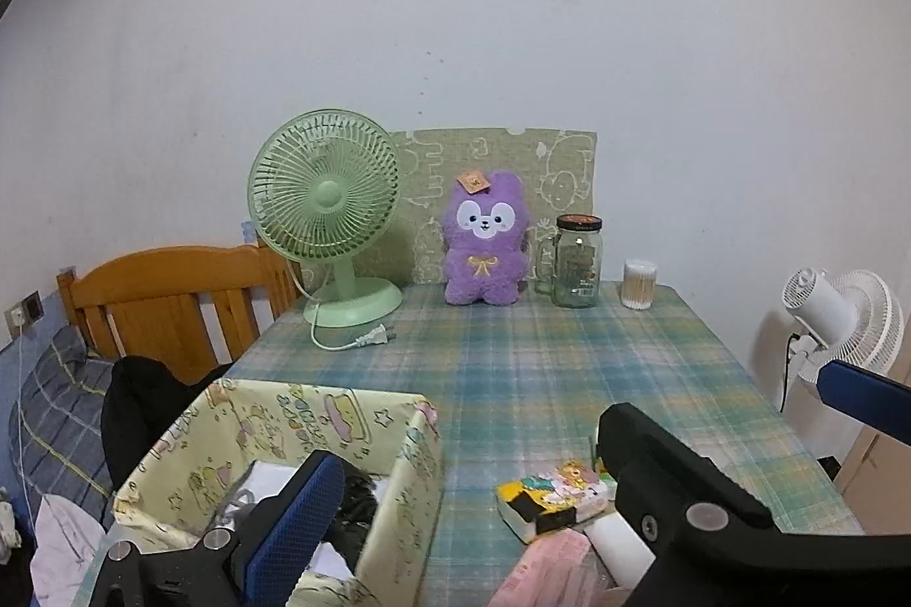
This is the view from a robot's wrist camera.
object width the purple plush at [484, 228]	127 millimetres.
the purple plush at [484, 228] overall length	180 millimetres.
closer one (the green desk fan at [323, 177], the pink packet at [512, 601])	The pink packet.
